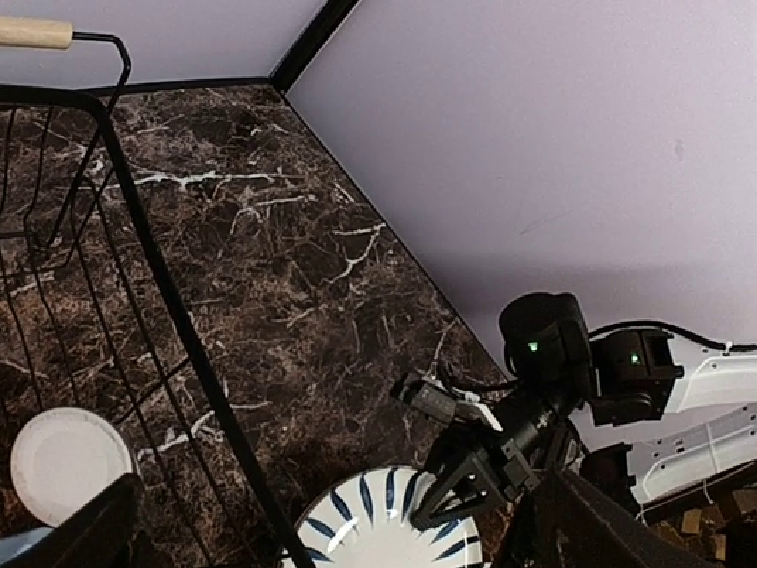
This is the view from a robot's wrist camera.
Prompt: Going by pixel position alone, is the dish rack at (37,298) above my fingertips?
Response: Yes.

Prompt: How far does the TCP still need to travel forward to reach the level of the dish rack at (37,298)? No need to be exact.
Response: Close to 23 cm.

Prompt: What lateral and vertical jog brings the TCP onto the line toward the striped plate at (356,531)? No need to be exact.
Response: Slide 1 cm to the right and 28 cm down.

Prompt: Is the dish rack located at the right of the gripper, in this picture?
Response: no

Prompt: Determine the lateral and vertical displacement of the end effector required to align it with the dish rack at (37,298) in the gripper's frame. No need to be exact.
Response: In the gripper's frame, pointing the fingers straight at the dish rack at (37,298) calls for a shift of 24 cm to the left and 9 cm down.

